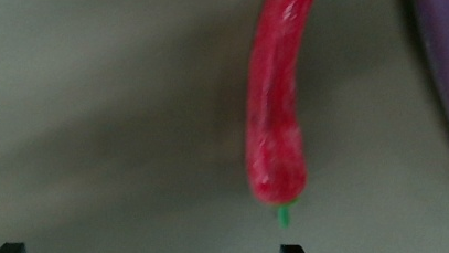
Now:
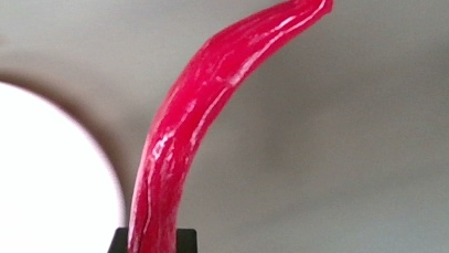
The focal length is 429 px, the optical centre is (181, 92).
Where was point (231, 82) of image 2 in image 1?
moved
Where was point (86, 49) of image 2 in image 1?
out of view
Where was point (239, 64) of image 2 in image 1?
moved
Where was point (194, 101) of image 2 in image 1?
moved
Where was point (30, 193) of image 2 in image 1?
out of view
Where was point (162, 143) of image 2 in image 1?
moved
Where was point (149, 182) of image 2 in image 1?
moved
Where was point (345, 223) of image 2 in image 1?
[198, 250]
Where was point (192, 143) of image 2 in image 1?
moved
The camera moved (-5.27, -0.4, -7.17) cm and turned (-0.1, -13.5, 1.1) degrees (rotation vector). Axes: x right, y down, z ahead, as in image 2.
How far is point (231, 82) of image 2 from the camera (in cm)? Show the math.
Same point in image 1: it moved, so can't triangulate
Depth ≈ 13.5 cm
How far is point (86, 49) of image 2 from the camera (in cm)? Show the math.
Same point in image 1: out of view, so can't triangulate
Depth ≈ 29.8 cm
